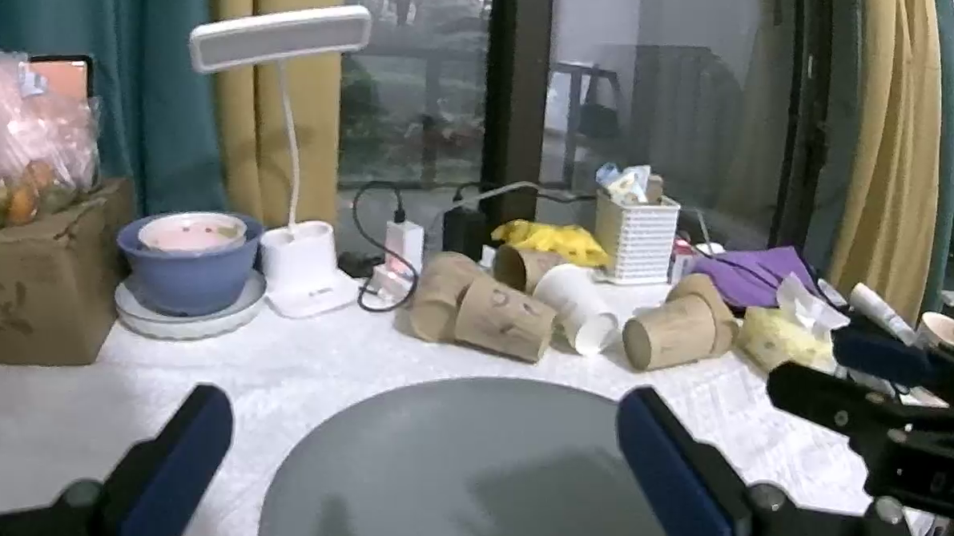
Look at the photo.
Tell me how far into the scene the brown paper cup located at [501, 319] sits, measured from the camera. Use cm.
45.5 cm
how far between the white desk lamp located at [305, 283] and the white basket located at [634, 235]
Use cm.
43.4 cm
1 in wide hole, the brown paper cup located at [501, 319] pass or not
nope
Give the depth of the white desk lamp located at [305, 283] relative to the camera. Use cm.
56.3 cm
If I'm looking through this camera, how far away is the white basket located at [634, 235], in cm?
62.3 cm
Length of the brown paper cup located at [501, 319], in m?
0.090 m
